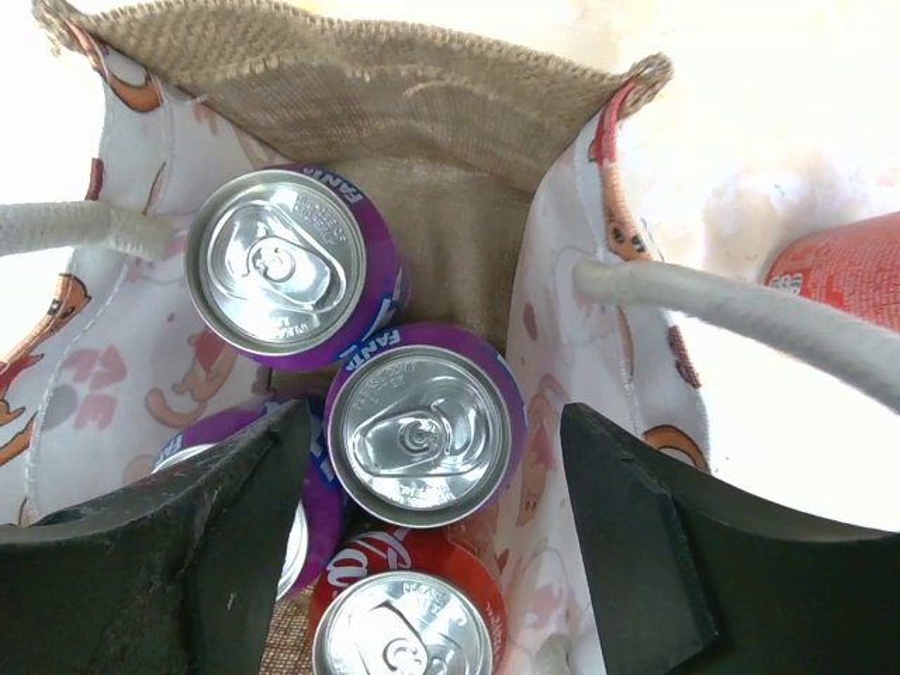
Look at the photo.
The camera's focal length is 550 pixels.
(1) Approach-axis distance from fingertips to the purple can at (296, 270), please.
A: 0.039 meters B: 0.005 meters C: 0.010 meters D: 0.020 meters
Solution: A
(2) Estimate the left/right move needed to align the gripper with the purple can at (296, 270).
A: 0.041 meters left B: 0.041 meters right
Solution: A
(3) left/right distance from the fingertips to the canvas bag at (588, 338)
A: 0.046 meters right B: 0.046 meters left
Solution: A
(4) How far am I from the red cola can at (442, 554), measured at the fingertips?
A: 0.142 meters B: 0.086 meters C: 0.052 meters
Solution: C
(5) what's the forward distance to the canvas bag at (588, 338) from the fingertips along the approach axis
A: 0.059 meters B: 0.123 meters C: 0.028 meters
Solution: C
